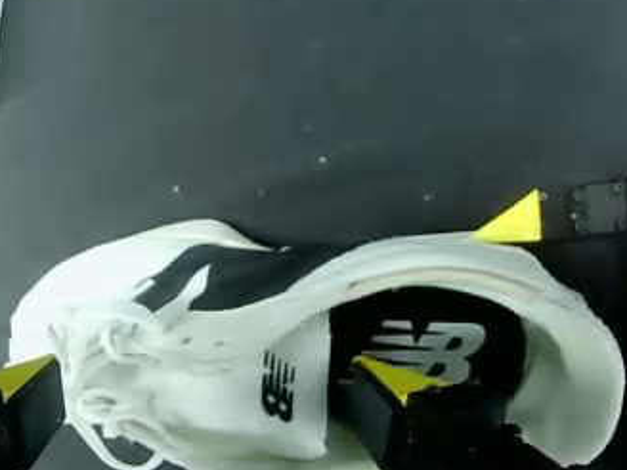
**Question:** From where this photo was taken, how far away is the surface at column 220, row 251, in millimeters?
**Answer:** 174 millimeters

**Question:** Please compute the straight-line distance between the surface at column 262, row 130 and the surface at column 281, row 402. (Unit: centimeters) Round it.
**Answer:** 14 centimeters

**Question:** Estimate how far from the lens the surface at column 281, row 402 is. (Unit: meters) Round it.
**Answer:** 0.13 meters

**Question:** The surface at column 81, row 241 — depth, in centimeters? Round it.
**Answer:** 24 centimeters

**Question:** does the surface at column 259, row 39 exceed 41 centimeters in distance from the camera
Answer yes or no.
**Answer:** No

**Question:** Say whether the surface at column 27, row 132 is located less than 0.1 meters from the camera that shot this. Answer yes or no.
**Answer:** No

